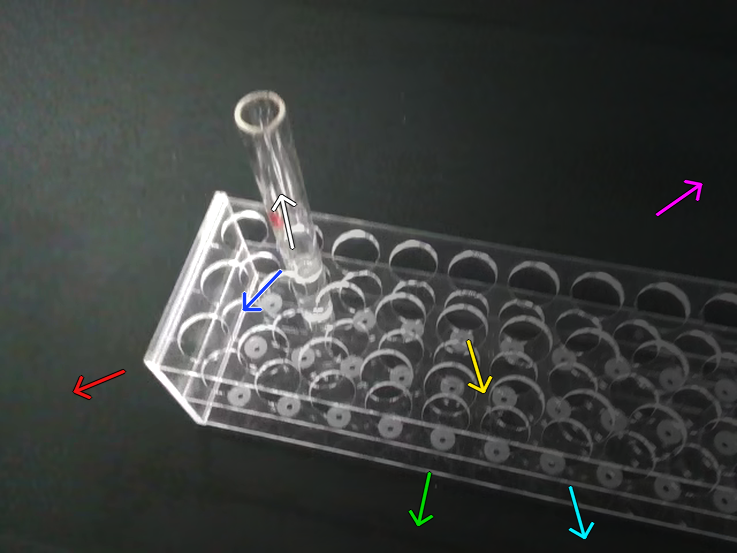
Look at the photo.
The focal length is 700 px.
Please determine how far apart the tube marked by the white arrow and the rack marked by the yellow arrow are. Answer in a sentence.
The distance of the tube marked by the white arrow from the rack marked by the yellow arrow is about 13.8 cm.
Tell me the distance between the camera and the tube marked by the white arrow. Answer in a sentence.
In camera coordinates, the tube marked by the white arrow has a depth of 24.6 cm.
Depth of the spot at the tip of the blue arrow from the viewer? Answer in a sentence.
In this image, the depth of the spot at the tip of the blue arrow is roughly 34.6 cm.
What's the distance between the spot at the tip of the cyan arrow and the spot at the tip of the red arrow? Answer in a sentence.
The segment joining the spot at the tip of the cyan arrow and the spot at the tip of the red arrow has a length of 23.8 cm.
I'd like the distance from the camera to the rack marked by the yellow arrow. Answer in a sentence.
Relative to the camera, the rack marked by the yellow arrow sits at a depth of 32.2 cm.
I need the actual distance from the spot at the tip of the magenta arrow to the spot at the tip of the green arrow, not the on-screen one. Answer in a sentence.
The real-world distance between the spot at the tip of the magenta arrow and the spot at the tip of the green arrow is approximately 23.2 cm.
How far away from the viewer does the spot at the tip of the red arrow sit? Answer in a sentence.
In camera coordinates, the spot at the tip of the red arrow has a depth of 33.5 cm.
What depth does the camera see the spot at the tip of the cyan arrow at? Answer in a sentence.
The spot at the tip of the cyan arrow has a depth from the camera of 29.5 cm.
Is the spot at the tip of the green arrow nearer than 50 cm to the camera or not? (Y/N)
Y
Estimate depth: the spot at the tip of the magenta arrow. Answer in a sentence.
The distance from the camera to the spot at the tip of the magenta arrow is 37.8 cm.
